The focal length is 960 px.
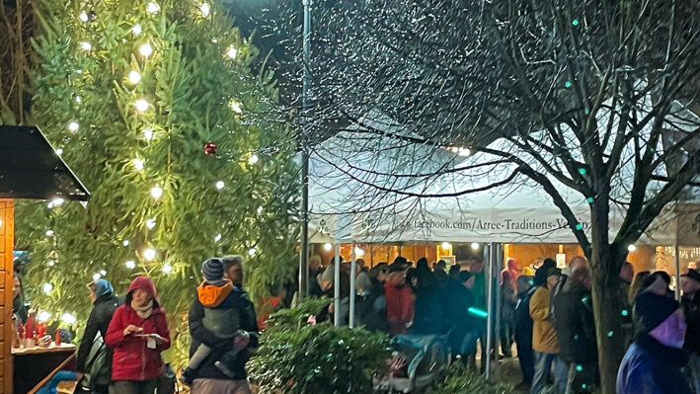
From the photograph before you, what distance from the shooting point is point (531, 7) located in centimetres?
925

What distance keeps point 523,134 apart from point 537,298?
11.1 ft

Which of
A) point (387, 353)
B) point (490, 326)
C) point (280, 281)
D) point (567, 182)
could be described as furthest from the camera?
point (280, 281)

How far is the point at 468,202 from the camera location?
37.0 ft

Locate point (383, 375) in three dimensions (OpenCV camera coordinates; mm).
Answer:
(383, 2038, 10947)

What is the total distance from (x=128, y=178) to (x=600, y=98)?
6.67m

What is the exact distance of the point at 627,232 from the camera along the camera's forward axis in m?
8.30

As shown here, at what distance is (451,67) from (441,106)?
1.43 feet

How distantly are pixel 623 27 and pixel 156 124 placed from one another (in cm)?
629

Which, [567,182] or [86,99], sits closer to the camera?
[567,182]

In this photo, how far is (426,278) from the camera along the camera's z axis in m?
13.7

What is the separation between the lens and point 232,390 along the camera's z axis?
803cm

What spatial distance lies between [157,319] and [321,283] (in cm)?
627

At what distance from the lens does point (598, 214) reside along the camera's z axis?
840 centimetres

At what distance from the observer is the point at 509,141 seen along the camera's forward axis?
9.75m

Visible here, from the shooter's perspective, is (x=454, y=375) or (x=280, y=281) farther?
(x=280, y=281)

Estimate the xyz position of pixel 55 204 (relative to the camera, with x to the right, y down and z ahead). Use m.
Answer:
(-3.94, 0.11, 12.82)

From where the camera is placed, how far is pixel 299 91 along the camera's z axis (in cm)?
1172

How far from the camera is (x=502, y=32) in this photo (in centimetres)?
867

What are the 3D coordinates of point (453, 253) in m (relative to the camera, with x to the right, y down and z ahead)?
(2.26, 1.23, 20.91)

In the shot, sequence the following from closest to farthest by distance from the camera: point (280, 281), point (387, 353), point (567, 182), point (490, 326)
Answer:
1. point (567, 182)
2. point (387, 353)
3. point (490, 326)
4. point (280, 281)

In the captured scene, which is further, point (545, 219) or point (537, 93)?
point (545, 219)

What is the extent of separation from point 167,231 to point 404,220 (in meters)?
3.33
